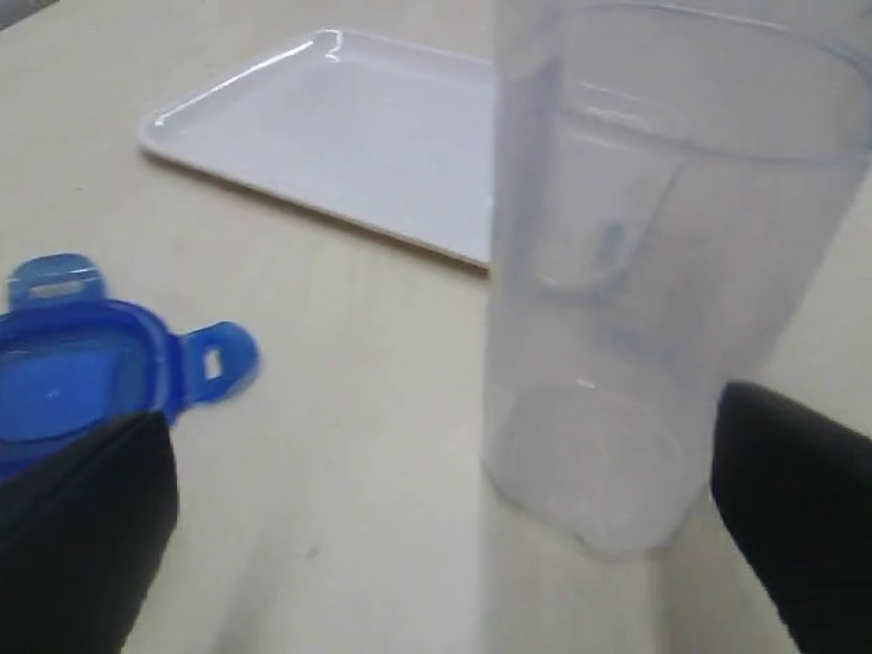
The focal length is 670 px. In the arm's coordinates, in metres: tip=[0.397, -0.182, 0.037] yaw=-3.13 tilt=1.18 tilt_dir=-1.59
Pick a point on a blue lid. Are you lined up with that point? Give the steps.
Blue lid: pixel (86, 357)
Going straight down, the gripper lands at: (417, 637)
Error right in the image ≈ -0.117 m
Error up in the image ≈ 0.093 m
Image right, in the arm's axes = (cos(yaw), sin(yaw)) = (cos(-3.13), sin(-3.13)) = (-1.000, -0.012)
Image up, in the arm's axes = (-sin(yaw), cos(yaw)) = (0.012, -1.000)
Move = error right * image right + error up * image up = -0.117 * (-1.000, -0.012) + 0.093 * (0.012, -1.000) = (0.118, -0.092) m
New position = tip + move = (0.397, -0.182) + (0.118, -0.092) = (0.515, -0.274) m
Distance to move = sqrt(0.118^2 + (-0.092)^2) = 0.150 m
Lined up (within 0.02 m)? 0.150 >= 0.02, so no
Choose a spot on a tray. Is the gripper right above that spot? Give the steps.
Tray: pixel (368, 130)
Going straight down, the gripper lands at: (417, 637)
Error right in the image ≈ -0.031 m
Error up in the image ≈ 0.266 m
Image right, in the arm's axes = (cos(yaw), sin(yaw)) = (cos(-3.13), sin(-3.13)) = (-1.000, -0.012)
Image up, in the arm's axes = (-sin(yaw), cos(yaw)) = (0.012, -1.000)
Move = error right * image right + error up * image up = -0.031 * (-1.000, -0.012) + 0.266 * (0.012, -1.000) = (0.034, -0.266) m
New position = tip + move = (0.397, -0.182) + (0.034, -0.266) = (0.431, -0.448) m
Distance to move = sqrt(0.034^2 + (-0.266)^2) = 0.268 m
Lined up (within 0.02 m)? 0.268 >= 0.02, so no
